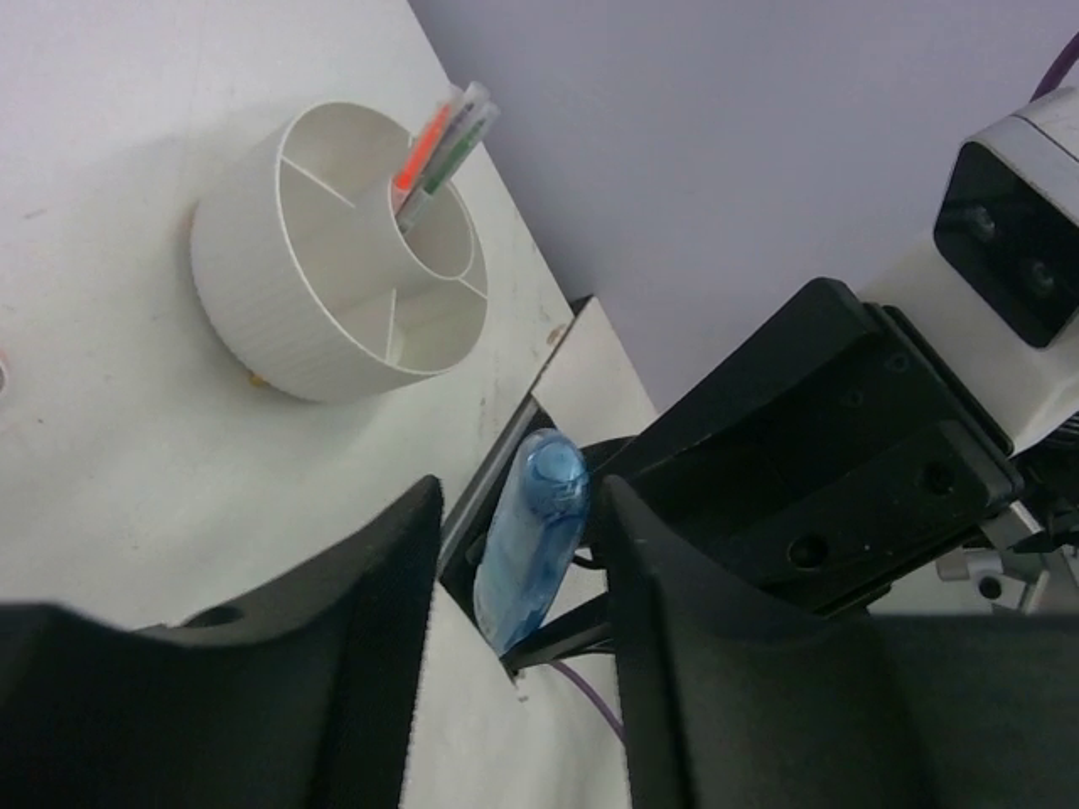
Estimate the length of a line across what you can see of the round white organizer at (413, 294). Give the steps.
Actual size ≈ 14.8 cm
Edge pixels: (252, 153), (426, 376)
Size in pixels = √((426 - 252)² + (376 - 153)²) = 283 px
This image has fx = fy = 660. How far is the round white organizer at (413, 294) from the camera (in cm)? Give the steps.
Depth = focal length × actual size / size in pixels = 660 × 14.8 / 283 = 34.5 cm
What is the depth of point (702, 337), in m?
0.71
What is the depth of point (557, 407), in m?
0.61
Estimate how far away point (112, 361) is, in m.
0.30
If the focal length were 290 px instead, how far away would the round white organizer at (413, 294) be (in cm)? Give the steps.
Depth = focal length × actual size / size in pixels = 290 × 14.8 / 283 = 15.2 cm
